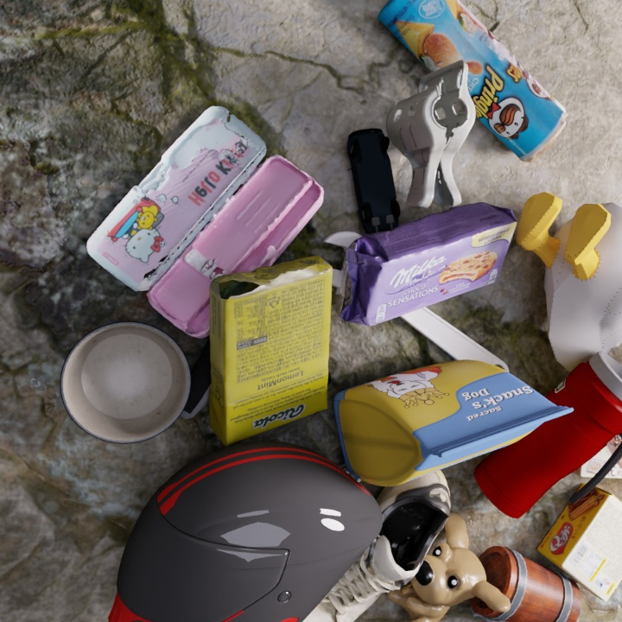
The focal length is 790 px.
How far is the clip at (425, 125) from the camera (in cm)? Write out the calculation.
Endpoints: (430, 72), (454, 206)
True size ≈ 14.1 cm
Apparent size = √((454 − 430)² + (206 − 72)²) = 136 px
Depth = focal length × true size / apparent size = 790 × 14.1 / 136 = 81.9 cm
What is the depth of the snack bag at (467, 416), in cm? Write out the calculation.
Endpoints: (360, 479), (567, 407)
True size ≈ 22.0 cm
Apparent size = √((567 − 360)² + (479 − 407)²) = 219 px
Depth = focal length × true size / apparent size = 790 × 22.0 / 219 = 79.4 cm
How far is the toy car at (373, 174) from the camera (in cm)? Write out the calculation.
Endpoints: (364, 129), (381, 231)
True size ≈ 11.2 cm
Apparent size = √((381 − 364)² + (231 − 129)²) = 103 px
Depth = focal length × true size / apparent size = 790 × 11.2 / 103 = 85.9 cm
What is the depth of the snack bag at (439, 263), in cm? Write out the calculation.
Endpoints: (344, 287), (513, 235)
True size ≈ 18.6 cm
Apparent size = √((513 − 344)² + (287 − 235)²) = 177 px
Depth = focal length × true size / apparent size = 790 × 18.6 / 177 = 83.0 cm
